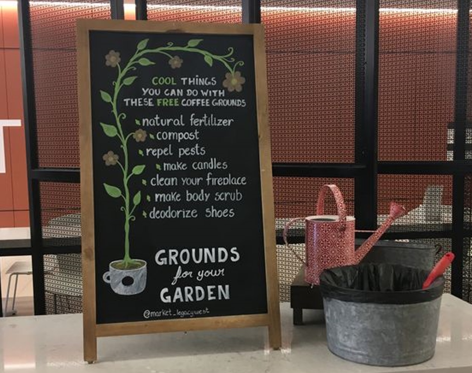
Input: Could you check if the black trash bag liner at pixel (379, 284) is closer to the camera than 200 centimetres? Return a boolean.
Output: false
Input: Camera distance of the galvanized metal bucket at pixel (382, 321), in cm?
Output: about 219 centimetres
Input: I'd like the distance from the camera to the red plastic scoop at pixel (439, 268). (Unit: cm)
Output: about 228 centimetres
Input: Is the surface at (149, 240) nearer to the camera than the surface at (47, 241), or the other way round?
Output: the surface at (149, 240)
Input: I want to know how far the red patterned watering can at pixel (335, 236) is from the camera. (Unit: cm)
Output: about 246 centimetres
Input: What distance separates the wooden sign frame at pixel (88, 191) from the camera, in cm?
Output: about 230 centimetres
